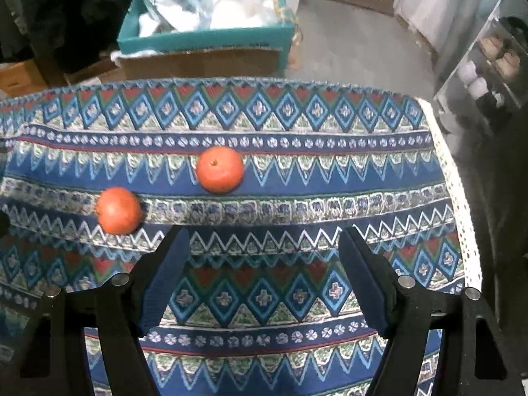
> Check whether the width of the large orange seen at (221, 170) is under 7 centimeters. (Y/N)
Y
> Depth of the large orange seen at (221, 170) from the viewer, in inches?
~8.9 inches
